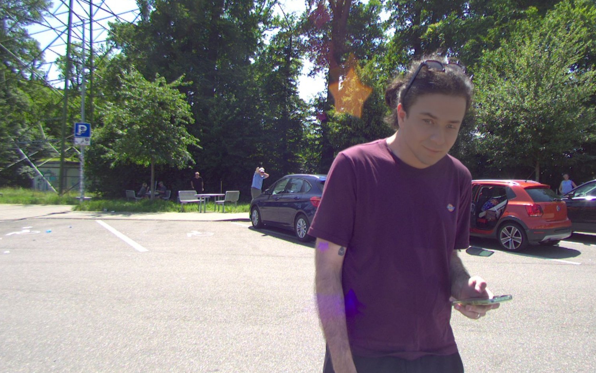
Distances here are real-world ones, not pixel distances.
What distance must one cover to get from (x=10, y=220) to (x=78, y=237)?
5630 mm

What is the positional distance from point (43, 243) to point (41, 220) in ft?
18.8

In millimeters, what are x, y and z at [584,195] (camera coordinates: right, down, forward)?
(7079, 214, 9330)

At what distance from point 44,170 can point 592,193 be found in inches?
1720

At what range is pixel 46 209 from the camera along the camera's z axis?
57.4ft

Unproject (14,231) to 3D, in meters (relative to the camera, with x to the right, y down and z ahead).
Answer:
(-7.65, 1.15, 11.12)

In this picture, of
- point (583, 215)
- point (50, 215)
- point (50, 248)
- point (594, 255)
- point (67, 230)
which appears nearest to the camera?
point (594, 255)

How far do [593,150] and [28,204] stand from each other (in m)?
28.4

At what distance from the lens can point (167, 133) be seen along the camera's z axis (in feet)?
60.0

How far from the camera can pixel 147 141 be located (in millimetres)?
18316

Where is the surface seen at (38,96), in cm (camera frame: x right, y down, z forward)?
(-3485, -1165, 5476)

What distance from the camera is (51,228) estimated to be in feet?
38.0

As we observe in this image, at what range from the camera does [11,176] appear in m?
48.8

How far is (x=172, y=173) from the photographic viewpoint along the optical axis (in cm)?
3050

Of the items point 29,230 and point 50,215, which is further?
point 50,215

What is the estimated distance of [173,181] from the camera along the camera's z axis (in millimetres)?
30354

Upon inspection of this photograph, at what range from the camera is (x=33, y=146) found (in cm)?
4083

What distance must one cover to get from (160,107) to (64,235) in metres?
10.3

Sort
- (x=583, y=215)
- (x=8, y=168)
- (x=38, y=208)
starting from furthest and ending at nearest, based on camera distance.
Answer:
1. (x=8, y=168)
2. (x=38, y=208)
3. (x=583, y=215)

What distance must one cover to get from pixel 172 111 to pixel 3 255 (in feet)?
40.8

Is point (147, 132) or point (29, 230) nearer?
point (29, 230)

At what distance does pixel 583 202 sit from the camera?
9.38 m
